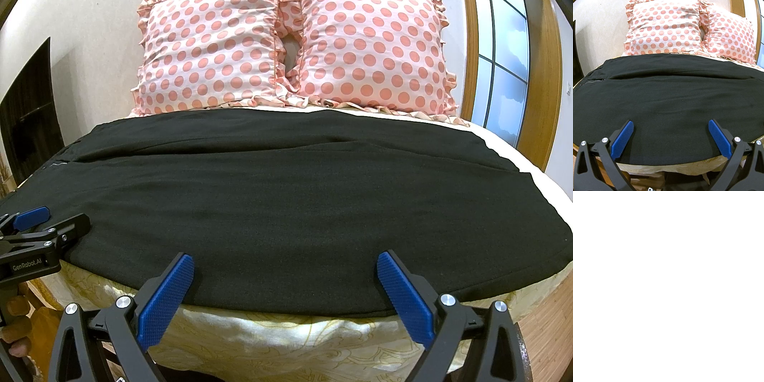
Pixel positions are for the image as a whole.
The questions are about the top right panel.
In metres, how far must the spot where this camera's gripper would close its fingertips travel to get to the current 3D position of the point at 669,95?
0.042

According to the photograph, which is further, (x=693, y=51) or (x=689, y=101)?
(x=693, y=51)

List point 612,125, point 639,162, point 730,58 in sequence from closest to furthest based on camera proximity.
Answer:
point 639,162 < point 612,125 < point 730,58

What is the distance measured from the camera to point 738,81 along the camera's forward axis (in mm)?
183

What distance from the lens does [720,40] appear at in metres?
0.383

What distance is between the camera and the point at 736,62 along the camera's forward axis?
393mm

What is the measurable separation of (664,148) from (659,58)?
31.7 centimetres

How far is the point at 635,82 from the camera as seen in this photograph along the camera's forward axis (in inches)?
7.36

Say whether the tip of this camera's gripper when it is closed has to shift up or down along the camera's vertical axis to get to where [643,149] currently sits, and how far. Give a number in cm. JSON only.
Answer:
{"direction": "down", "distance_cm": 2.2}

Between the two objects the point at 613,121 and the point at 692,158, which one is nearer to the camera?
the point at 692,158

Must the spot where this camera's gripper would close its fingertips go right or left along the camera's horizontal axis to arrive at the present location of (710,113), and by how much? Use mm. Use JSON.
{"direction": "right", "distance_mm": 55}

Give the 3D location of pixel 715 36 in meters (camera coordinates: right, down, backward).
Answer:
(0.268, -0.348, -0.393)

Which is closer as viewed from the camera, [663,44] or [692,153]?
[692,153]

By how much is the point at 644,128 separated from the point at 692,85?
0.392ft

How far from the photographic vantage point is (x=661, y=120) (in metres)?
0.111

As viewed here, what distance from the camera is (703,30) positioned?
17.85 inches

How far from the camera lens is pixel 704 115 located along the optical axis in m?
0.115

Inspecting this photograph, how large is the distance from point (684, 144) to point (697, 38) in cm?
51.2

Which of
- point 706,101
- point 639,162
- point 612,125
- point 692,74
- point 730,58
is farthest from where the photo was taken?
point 730,58

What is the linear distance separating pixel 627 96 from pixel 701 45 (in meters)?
0.473

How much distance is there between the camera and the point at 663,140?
9.1 centimetres

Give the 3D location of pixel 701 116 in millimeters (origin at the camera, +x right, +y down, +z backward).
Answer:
(44, 28, -114)

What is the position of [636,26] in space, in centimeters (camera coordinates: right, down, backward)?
(-18.4, -39.2, -38.1)

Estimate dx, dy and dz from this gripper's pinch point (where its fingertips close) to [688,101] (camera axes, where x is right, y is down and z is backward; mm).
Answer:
(25, -26, -4)

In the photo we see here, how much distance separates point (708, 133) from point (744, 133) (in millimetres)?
58

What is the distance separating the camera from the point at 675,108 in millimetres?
125

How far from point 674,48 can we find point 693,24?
0.606 feet
